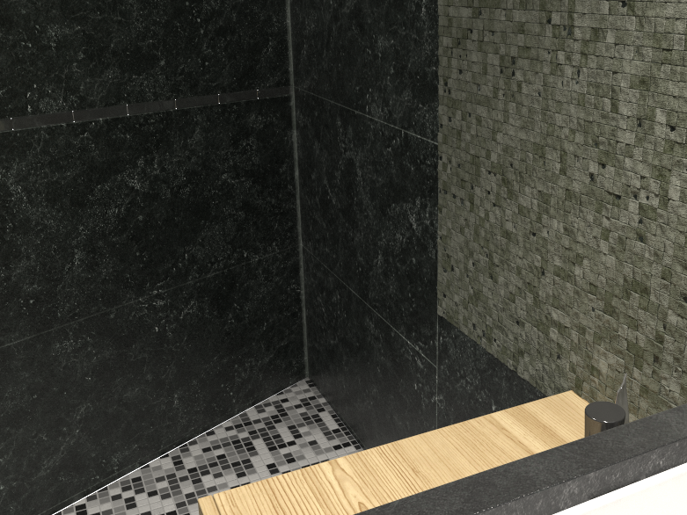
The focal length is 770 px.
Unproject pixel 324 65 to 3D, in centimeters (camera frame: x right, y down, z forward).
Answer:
(-5, -56, 229)

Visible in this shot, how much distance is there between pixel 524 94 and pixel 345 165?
0.98 meters

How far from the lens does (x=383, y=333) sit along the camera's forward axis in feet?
7.12

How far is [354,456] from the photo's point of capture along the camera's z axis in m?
1.19

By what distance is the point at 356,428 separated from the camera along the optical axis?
2.51m

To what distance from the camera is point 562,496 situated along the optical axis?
1.89ft

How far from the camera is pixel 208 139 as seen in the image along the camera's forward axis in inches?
94.9

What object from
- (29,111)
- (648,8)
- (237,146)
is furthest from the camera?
(237,146)

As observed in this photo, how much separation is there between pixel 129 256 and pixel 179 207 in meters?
0.20

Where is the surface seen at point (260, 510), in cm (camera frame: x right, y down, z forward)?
(-11, 34, 109)

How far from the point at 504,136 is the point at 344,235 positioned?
99 cm

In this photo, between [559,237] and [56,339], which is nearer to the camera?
[559,237]

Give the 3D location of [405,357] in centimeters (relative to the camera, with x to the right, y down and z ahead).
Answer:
(16, 26, 204)

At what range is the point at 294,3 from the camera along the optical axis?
8.09ft

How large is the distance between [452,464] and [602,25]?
70cm

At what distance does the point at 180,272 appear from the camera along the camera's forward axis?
2.44m

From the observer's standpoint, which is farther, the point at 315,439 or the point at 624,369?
the point at 315,439

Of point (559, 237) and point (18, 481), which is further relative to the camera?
point (18, 481)

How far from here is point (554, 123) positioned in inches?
49.7

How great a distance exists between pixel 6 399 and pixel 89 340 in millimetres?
239

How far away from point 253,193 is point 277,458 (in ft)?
2.75

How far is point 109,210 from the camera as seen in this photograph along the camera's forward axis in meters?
2.23

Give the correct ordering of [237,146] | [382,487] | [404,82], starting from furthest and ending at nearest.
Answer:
[237,146] > [404,82] > [382,487]
